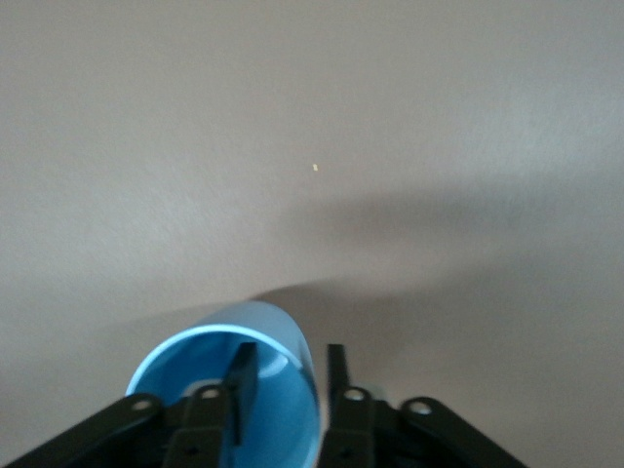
Please identify which of point 67,210 and the cup located at 279,337 is nearest the camera.
cup located at 279,337

Next, the distance between the cup located at 279,337 and point 572,108. (in cm) Leave out the unit.
24.0

From where this photo was taken, how far away is point 572,108 in cm? Leave out the unit.
24.5

How far is point 54,32 from point 358,226 in cm? Leave out the unit.
23.0

Depth of point 358,226 from the viewer in cm? Leave out the unit.
24.7

